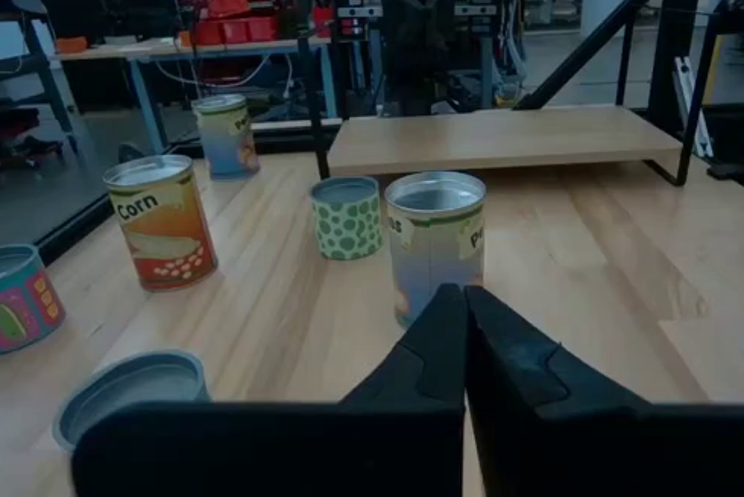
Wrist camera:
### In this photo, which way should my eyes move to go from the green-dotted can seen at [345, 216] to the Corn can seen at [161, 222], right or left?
left

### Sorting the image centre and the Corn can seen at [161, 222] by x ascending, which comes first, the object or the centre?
the object

